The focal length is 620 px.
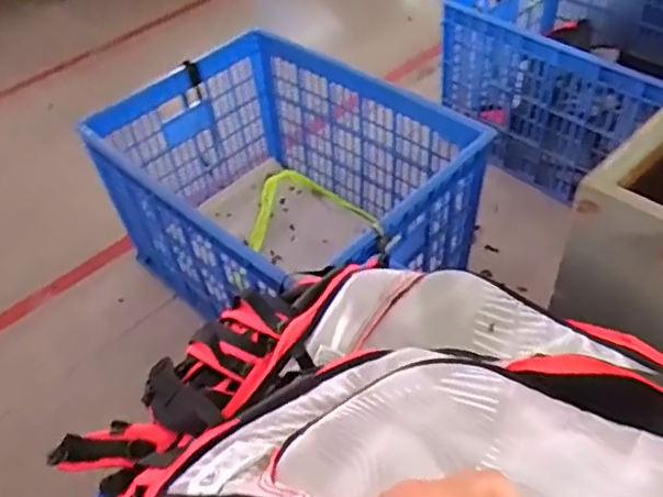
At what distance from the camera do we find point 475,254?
1.72 m

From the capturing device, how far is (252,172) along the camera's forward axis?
191.6 centimetres

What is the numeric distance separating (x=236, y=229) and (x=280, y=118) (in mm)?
363

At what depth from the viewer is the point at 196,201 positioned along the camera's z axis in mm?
1846

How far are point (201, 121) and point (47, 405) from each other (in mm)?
838

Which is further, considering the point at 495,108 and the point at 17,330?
the point at 495,108

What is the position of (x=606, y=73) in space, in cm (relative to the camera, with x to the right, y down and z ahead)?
(65.4, -41.8, 147.8)

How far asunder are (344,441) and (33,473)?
137.0 cm

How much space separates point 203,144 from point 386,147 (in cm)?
52.6

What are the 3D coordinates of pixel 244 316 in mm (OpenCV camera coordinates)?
(-142, 110, 1014)

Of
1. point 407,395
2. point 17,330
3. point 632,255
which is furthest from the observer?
point 17,330

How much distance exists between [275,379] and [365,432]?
0.32 m

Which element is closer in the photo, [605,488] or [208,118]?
[605,488]

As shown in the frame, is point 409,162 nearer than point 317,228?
Yes

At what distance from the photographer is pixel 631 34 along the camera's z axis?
200.9 cm

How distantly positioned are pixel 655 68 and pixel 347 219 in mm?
1158

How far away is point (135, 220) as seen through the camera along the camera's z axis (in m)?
1.63

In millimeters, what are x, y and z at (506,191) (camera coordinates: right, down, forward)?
(497, -161, 1766)

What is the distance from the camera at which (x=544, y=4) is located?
2.04 m

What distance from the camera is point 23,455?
1521 mm

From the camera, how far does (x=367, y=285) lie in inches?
35.92

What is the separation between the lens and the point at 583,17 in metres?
2.02

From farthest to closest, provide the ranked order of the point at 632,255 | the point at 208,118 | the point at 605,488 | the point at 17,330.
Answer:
the point at 208,118 > the point at 17,330 > the point at 632,255 > the point at 605,488
